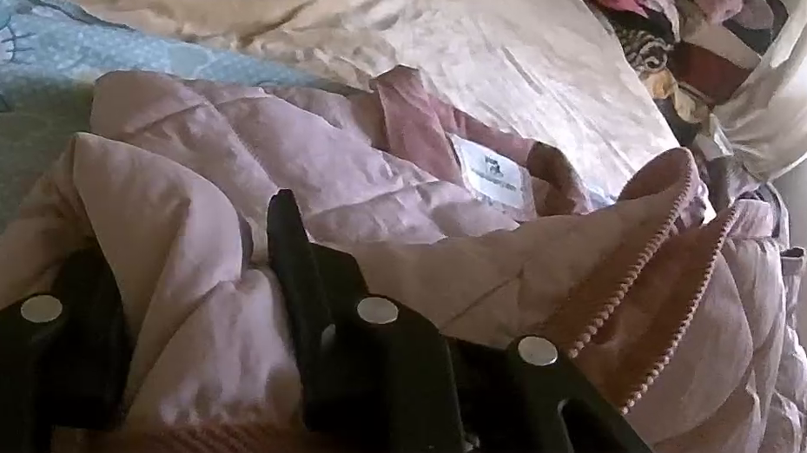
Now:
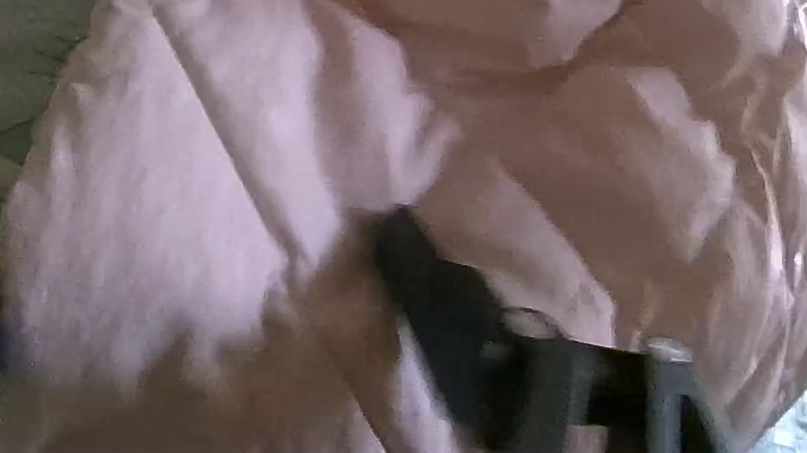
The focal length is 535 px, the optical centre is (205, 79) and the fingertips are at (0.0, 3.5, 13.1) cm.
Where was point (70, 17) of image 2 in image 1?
[2, 215]
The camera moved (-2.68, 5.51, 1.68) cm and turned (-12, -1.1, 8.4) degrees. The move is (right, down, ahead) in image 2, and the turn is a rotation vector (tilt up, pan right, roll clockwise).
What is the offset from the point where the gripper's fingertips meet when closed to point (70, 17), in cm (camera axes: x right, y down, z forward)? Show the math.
Same point in image 1: (2, 215)
Lens distortion: too large to triangulate
Depth by eye ≈ 23.2 cm
Right of the camera = (x − centre x) × depth / focal length = (70 − 205) × 23.2 / 535 = -5.9 cm
Down from the camera = (y − centre y) × depth / focal length = (17 − 79) × 23.2 / 535 = -2.7 cm
Offset = (right, down, depth) − fingertips = (-5.9, -2.7, 23.2) − (0.0, 3.5, 13.1) = (-5.9, -6.2, 10.1) cm
Would the fingertips close on that exact spot? no
